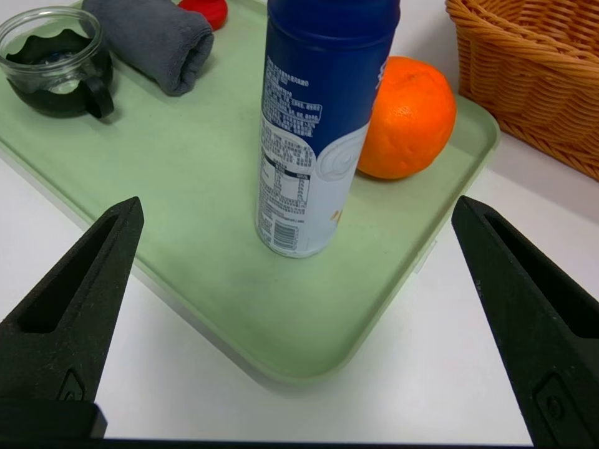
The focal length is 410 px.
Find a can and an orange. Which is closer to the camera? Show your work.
Can: at (317, 125), depth ≈ 15.7 cm
Orange: at (408, 118), depth ≈ 23.3 cm
Compare the depths: 15.7 < 23.3
Closer: can
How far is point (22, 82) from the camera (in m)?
0.275
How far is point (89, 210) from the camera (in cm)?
26.7
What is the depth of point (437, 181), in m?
0.288
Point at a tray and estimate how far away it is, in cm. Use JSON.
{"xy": [183, 162], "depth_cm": 29.2}
